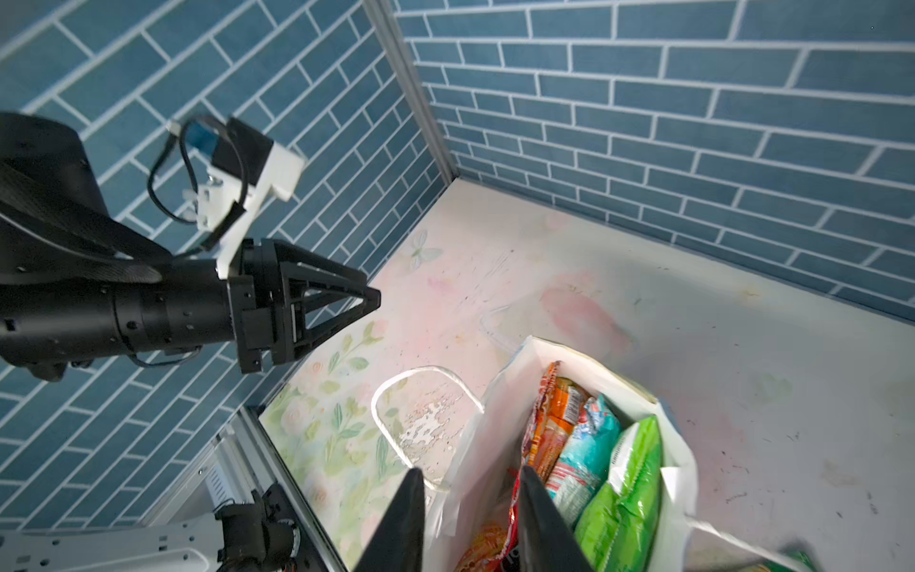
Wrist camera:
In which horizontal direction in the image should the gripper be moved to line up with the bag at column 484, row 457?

Right

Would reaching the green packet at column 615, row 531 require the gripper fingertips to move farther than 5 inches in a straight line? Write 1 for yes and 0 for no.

1

